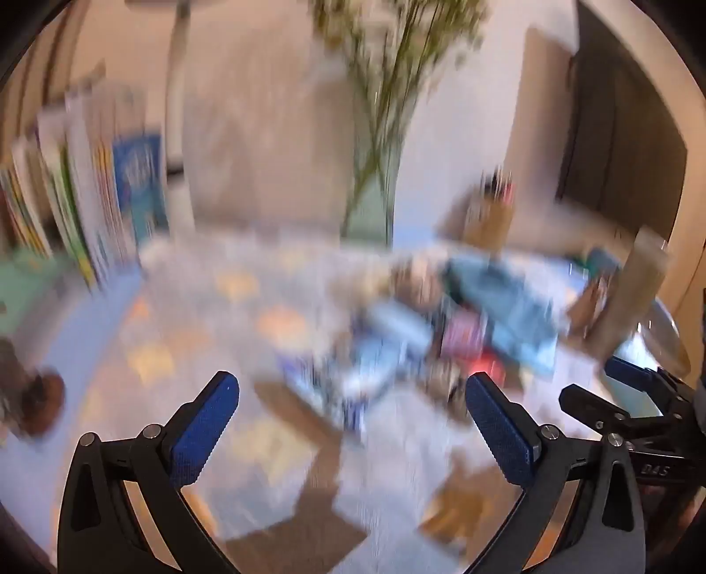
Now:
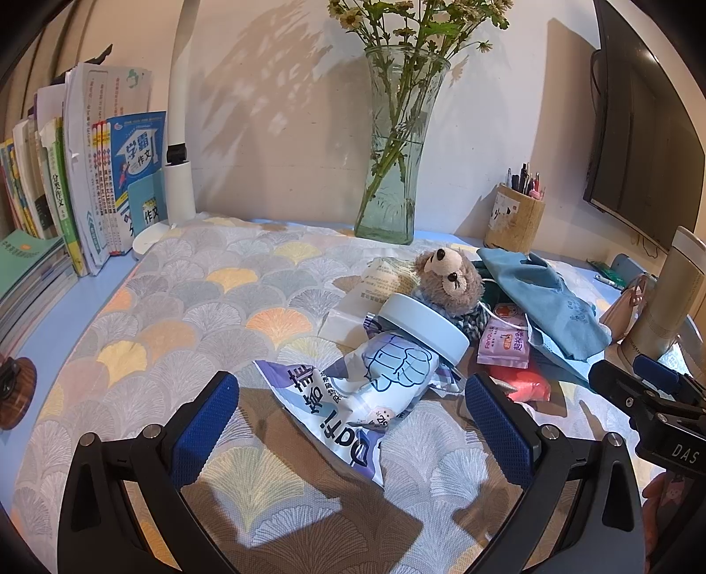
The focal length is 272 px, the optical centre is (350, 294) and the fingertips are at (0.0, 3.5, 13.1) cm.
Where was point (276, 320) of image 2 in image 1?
[278, 323]
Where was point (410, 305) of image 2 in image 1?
[386, 310]
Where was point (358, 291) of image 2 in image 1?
[344, 296]
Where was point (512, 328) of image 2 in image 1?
[470, 324]
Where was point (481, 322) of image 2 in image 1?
[444, 320]
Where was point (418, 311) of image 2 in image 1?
[390, 316]
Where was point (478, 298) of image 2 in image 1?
[441, 303]
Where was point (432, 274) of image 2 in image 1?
[403, 288]
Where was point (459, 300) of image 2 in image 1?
[426, 306]
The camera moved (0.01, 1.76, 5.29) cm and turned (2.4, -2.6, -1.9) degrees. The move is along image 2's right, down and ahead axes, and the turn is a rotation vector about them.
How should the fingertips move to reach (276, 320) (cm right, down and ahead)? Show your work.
Match in image 1: (278, 323)
Lens distortion: too large to triangulate
Estimated depth ≈ 22.9 cm
Right of the camera ≈ -6.4 cm
Down from the camera ≈ 2.2 cm
Offset = (right, down, depth) - fingertips = (-6.4, 2.2, 22.9) - (0.0, 3.5, 13.1) = (-6.4, -1.3, 9.8) cm
Between the fingers? no
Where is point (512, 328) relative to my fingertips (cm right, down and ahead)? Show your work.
Match in image 1: (470, 324)
Lens distortion: too large to triangulate
Estimated depth ≈ 17.8 cm
Right of the camera ≈ 12.3 cm
Down from the camera ≈ 2.5 cm
Offset = (right, down, depth) - fingertips = (12.3, 2.5, 17.8) - (0.0, 3.5, 13.1) = (12.3, -1.0, 4.7) cm
Between the fingers? no
